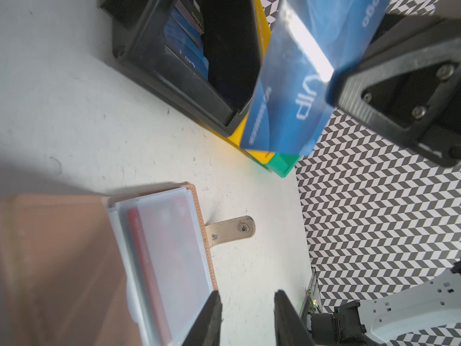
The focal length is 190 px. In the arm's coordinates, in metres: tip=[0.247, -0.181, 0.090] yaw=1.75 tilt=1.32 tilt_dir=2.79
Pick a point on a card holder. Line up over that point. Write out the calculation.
Card holder: pixel (51, 254)
Going straight down, the gripper lands at: (136, 296)
Gap right in the picture ≈ -0.052 m
Gap up in the picture ≈ 0.015 m
Picture right, in the arm's axes = (cos(yaw), sin(yaw)) = (cos(1.75), sin(1.75)) = (-0.178, 0.984)
Picture up, in the arm's axes = (-sin(yaw), cos(yaw)) = (-0.984, -0.178)
Move = gap right * picture right + gap up * picture up = -0.052 * (-0.178, 0.984) + 0.015 * (-0.984, -0.178) = (-0.006, -0.054) m
Target = tip + move = (0.247, -0.181) + (-0.006, -0.054) = (0.241, -0.235) m
Length of the move = sqrt((-0.006)^2 + (-0.054)^2) = 0.054 m
Lined up to begin with (within 0.02 m)? 0.054 >= 0.02, so no
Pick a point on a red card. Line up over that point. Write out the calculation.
Red card: pixel (156, 254)
Going straight down, the gripper lands at: (136, 296)
Gap right in the picture ≈ 0.005 m
Gap up in the picture ≈ 0.024 m
Picture right, in the arm's axes = (cos(yaw), sin(yaw)) = (cos(1.75), sin(1.75)) = (-0.178, 0.984)
Picture up, in the arm's axes = (-sin(yaw), cos(yaw)) = (-0.984, -0.178)
Move = gap right * picture right + gap up * picture up = 0.005 * (-0.178, 0.984) + 0.024 * (-0.984, -0.178) = (-0.025, 0.001) m
Target = tip + move = (0.247, -0.181) + (-0.025, 0.001) = (0.222, -0.180) m
Length of the move = sqrt((-0.025)^2 + 0.001^2) = 0.025 m
Lined up to begin with (within 0.02 m)? 0.025 >= 0.02, so no
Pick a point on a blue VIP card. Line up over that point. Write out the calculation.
Blue VIP card: pixel (284, 99)
Going straight down, the gripper lands at: (136, 296)
Gap right in the picture ≈ -0.025 m (as if seen from straight overhead; perspective puts the point's pixel right of the landing spot)
Gap up in the picture ≈ 0.082 m
Picture right, in the arm's axes = (cos(yaw), sin(yaw)) = (cos(1.75), sin(1.75)) = (-0.178, 0.984)
Picture up, in the arm's axes = (-sin(yaw), cos(yaw)) = (-0.984, -0.178)
Move = gap right * picture right + gap up * picture up = -0.025 * (-0.178, 0.984) + 0.082 * (-0.984, -0.178) = (-0.076, -0.039) m
Target = tip + move = (0.247, -0.181) + (-0.076, -0.039) = (0.171, -0.220) m
Length of the move = sqrt((-0.076)^2 + (-0.039)^2) = 0.085 m
Lined up to begin with (within 0.02 m)? 0.085 >= 0.02, so no
